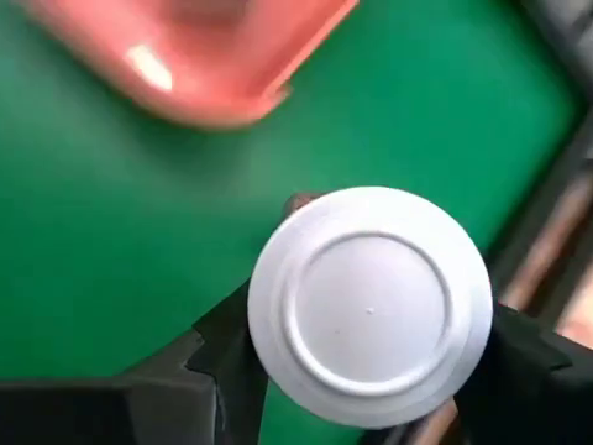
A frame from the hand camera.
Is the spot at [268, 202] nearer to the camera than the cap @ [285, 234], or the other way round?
the cap @ [285, 234]
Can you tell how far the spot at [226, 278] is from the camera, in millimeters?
approx. 213 millimeters
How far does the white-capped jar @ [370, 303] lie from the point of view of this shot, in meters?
approx. 0.073 meters
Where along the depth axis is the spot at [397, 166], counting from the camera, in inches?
approx. 9.7 inches
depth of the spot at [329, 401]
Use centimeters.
approx. 7.4 centimeters
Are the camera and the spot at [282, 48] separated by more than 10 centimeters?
yep
